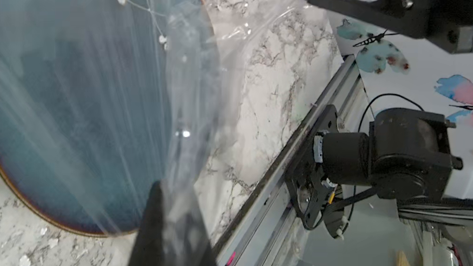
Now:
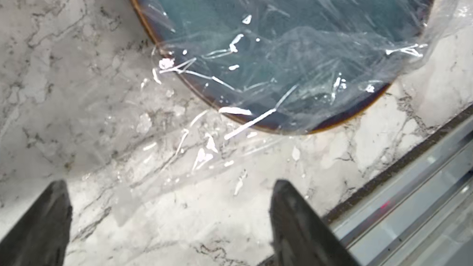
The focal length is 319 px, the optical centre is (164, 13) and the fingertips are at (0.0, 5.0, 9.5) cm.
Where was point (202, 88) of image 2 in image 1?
[70, 226]
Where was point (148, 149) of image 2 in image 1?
out of view
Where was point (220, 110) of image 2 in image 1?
[87, 235]
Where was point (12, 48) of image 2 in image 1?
out of view
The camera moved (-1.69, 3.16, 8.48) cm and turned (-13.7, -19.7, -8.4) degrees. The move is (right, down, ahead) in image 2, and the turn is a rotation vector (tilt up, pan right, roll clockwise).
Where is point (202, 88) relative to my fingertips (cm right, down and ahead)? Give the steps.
In image 1: (70, 226)
Lens distortion: small
Without the rotation = (70, 226) rotated by (13.7, 19.7, 8.4) degrees = (166, 116)
Parallax in x = 166 − 202 = -36 px
Pixels from centre = 166 − 164 = 2 px
Depth = (focal length × move right − pixels from centre × move ahead) / parallax = (319 × (-1.69) − 2 × 8.48) / (-36) = (-539.11 − 16.96) / (-36) = -556.07 / (-36) = 15.4 cm
Right of the camera ≈ 1.8 cm
Down from the camera ≈ 3.4 cm
From the fingertips = (right, down, depth) − fingertips = (1.8, 3.4, 15.4) − (0.0, 5.0, 9.5) = (1.8, -1.6, 5.9) cm
Between the fingers? no
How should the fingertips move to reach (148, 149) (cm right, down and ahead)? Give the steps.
In image 1: out of view, so can't triangulate
Depth ≈ 15.0 cm
Right of the camera ≈ -0.7 cm
Down from the camera ≈ 6.0 cm
From the fingertips = (right, down, depth) − fingertips = (-0.7, 6.0, 15.0) − (0.0, 5.0, 9.5) = (-0.7, 1.0, 5.5) cm
Between the fingers? no
